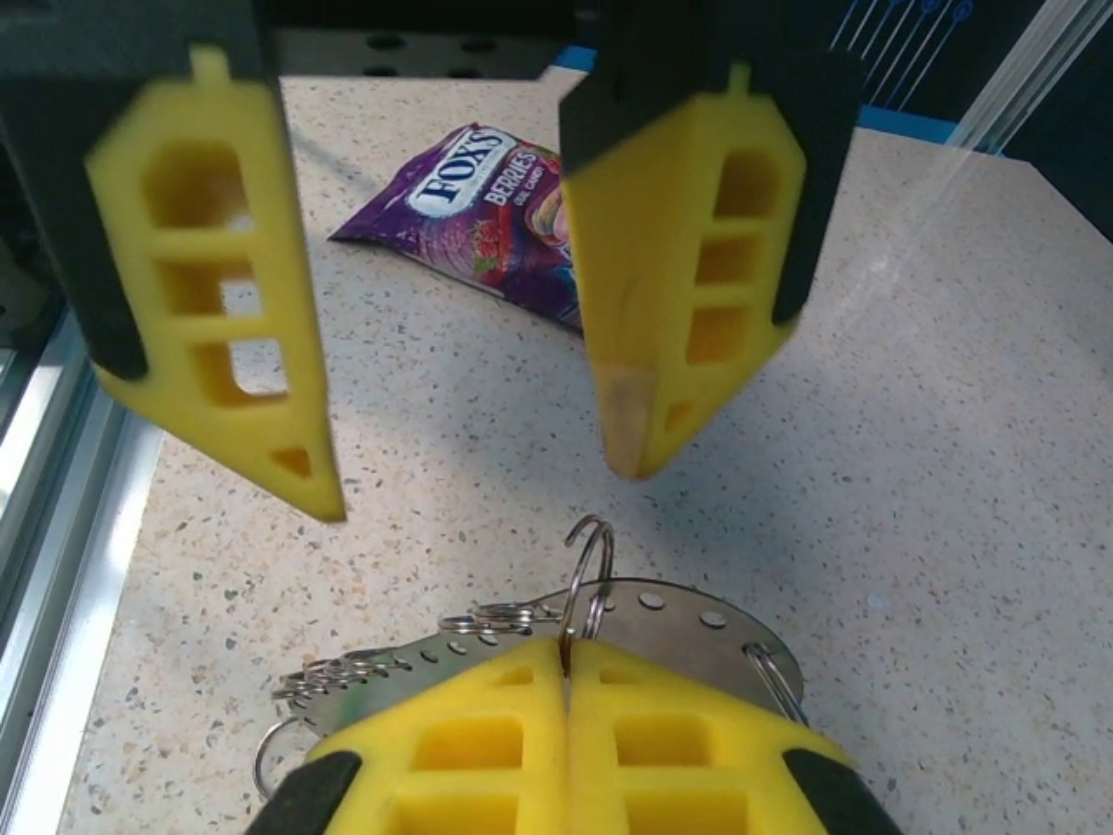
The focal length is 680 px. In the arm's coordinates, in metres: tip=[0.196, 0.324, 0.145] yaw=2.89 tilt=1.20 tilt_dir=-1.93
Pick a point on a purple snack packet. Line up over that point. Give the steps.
Purple snack packet: pixel (479, 218)
Where the gripper would land: below the picture
Error right in the picture ≈ -0.016 m
Error up in the picture ≈ 0.265 m
Picture right, in the arm's axes = (cos(yaw), sin(yaw)) = (cos(2.89), sin(2.89)) = (-0.969, 0.249)
Picture up, in the arm's axes = (-sin(yaw), cos(yaw)) = (-0.249, -0.969)
Move = error right · picture right + error up · picture up = -0.016 · (-0.969, 0.249) + 0.265 · (-0.249, -0.969) = (-0.050, -0.261) m
Target = tip + move = (0.196, 0.324) + (-0.050, -0.261) = (0.146, 0.063) m
Length of the move = √((-0.050)² + (-0.261)²) = 0.266 m
Lined up before moving (within 0.02 m)? 0.266 ≥ 0.02, so no
